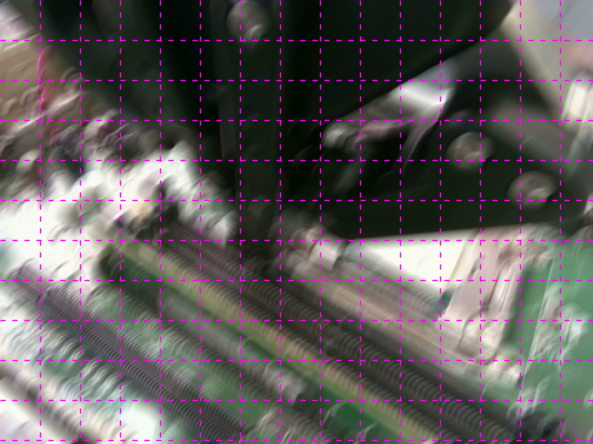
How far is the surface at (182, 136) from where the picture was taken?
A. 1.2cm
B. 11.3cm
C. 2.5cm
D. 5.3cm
B.
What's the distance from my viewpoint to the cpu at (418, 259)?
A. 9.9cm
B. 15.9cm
B.
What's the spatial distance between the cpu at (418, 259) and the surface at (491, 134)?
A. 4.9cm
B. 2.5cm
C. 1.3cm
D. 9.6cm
D.
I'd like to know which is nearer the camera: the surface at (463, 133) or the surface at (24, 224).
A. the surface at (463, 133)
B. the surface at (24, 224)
A.
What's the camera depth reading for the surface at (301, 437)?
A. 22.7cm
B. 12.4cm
B.
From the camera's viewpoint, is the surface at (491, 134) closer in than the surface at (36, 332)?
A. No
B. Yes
B.
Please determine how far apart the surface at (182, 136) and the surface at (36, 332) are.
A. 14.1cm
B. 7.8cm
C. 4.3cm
B.
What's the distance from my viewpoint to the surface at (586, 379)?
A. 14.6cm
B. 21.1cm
A.
